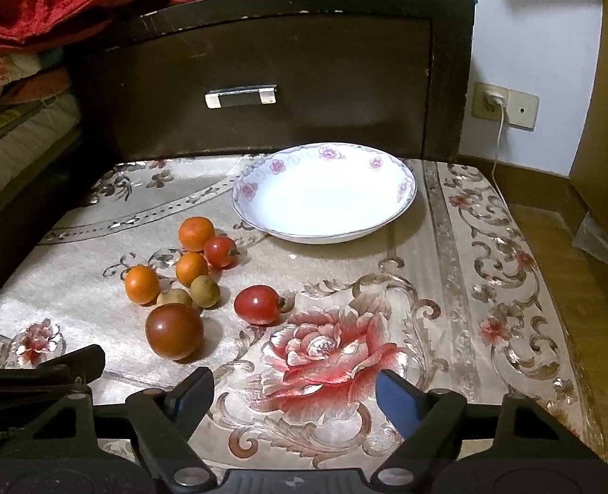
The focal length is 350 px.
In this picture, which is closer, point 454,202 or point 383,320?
point 383,320

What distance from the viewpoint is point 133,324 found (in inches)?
10.38

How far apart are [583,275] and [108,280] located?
91.0cm

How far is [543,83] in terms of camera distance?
619 millimetres

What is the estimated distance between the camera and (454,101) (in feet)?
1.201

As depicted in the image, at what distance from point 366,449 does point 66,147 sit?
56.3 centimetres

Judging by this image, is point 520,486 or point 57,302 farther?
point 57,302

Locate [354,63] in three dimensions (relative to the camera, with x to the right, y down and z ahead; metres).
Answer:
(0.059, -0.217, 0.365)

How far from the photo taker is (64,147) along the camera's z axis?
0.437 meters

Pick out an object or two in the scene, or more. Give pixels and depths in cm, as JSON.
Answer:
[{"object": "white floral-rimmed plate", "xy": [406, 185], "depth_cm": 33.1}, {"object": "small red tomato", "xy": [220, 251], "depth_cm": 29.8}, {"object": "dark tomato", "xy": [174, 331], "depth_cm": 22.0}, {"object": "wall socket", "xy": [505, 105], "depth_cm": 67.8}]

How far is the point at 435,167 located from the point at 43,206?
0.532m

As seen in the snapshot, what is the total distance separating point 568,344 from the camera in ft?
0.684

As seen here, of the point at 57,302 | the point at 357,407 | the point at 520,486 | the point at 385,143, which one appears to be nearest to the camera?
the point at 520,486

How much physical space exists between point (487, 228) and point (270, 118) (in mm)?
291

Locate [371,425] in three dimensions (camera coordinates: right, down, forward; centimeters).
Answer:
(4.1, 10.6, 18.6)

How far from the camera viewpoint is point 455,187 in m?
0.381

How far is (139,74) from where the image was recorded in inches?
15.84

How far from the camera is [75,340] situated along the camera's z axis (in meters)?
0.250
